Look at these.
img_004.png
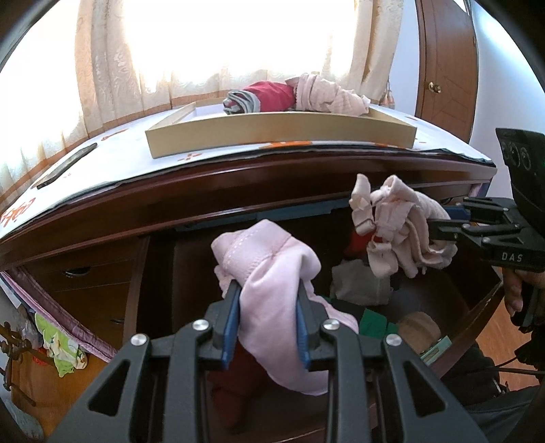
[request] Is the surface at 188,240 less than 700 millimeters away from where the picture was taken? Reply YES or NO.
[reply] YES.
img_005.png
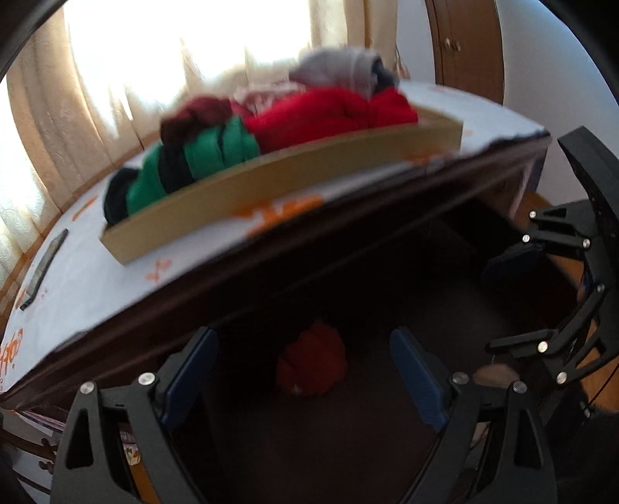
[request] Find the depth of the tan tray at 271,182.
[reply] 136 millimeters.
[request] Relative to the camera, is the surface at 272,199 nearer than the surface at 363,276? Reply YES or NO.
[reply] YES.
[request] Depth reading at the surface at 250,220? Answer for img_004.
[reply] 311 millimeters.
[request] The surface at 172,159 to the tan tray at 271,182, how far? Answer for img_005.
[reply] 71 millimeters.
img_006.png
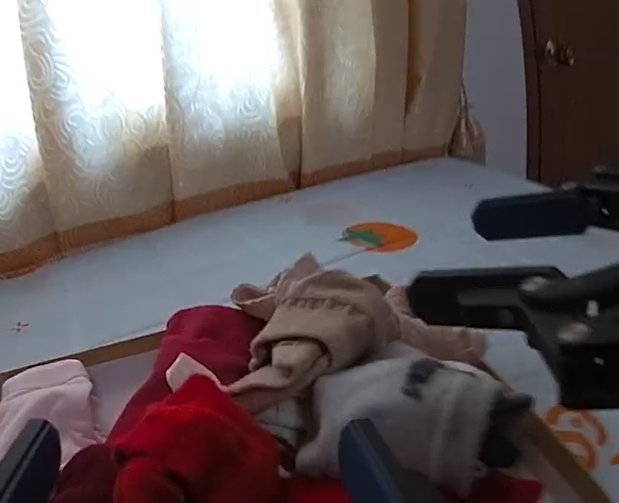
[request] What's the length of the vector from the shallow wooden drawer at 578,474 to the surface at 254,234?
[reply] 409 millimeters.
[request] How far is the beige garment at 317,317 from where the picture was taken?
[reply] 203 millimeters.
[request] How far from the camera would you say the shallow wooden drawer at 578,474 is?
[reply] 180 millimeters.
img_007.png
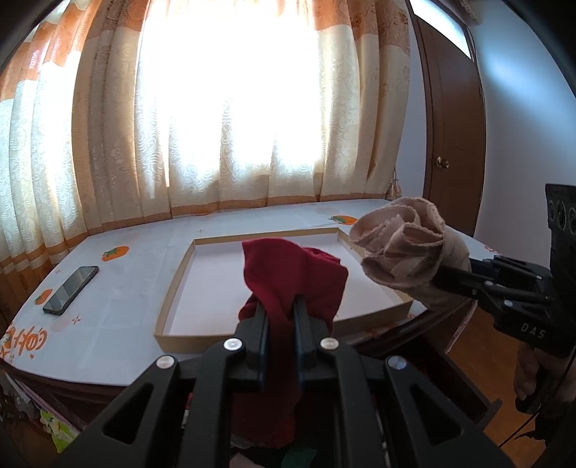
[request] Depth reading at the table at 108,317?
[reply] 219 millimeters.
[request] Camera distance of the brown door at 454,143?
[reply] 837 millimeters.
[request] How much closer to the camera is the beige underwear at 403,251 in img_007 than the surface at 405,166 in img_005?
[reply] 22 millimeters.
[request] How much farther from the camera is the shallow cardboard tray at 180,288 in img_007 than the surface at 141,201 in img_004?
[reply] 141 millimeters.
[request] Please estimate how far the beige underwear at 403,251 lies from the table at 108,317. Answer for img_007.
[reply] 341 millimeters.
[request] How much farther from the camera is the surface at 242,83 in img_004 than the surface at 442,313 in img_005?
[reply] 294 millimeters.
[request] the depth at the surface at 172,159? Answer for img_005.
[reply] 128 millimeters.
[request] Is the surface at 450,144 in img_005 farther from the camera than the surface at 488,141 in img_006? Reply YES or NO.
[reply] NO.
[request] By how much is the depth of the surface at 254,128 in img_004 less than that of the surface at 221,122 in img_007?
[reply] 362 millimeters.
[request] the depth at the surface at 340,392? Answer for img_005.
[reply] 194 millimeters.
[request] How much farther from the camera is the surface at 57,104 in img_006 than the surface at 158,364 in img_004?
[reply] 374 millimeters.
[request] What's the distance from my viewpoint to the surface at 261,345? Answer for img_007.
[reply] 74 millimeters.
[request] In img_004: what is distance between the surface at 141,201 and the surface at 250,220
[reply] 186 millimeters.
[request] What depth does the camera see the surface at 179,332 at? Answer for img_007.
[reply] 215 millimeters.
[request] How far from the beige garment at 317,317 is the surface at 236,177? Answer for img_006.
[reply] 425 millimeters.
